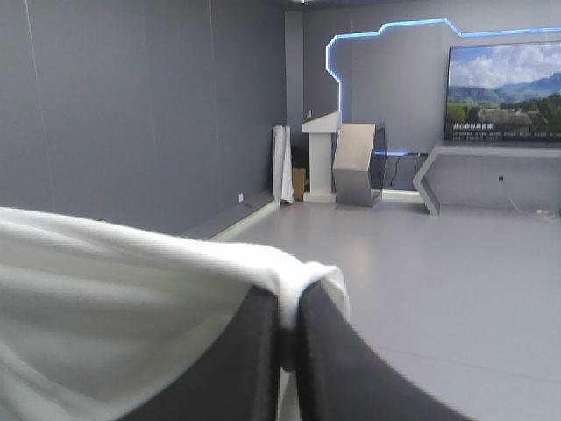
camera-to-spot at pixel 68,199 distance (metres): 2.85
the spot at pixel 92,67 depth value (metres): 2.96
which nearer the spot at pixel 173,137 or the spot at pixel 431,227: spot at pixel 173,137
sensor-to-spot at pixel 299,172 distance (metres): 6.00
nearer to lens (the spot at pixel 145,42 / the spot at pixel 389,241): spot at pixel 145,42
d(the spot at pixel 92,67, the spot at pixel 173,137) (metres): 1.01
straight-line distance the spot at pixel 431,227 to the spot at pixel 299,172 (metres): 2.05
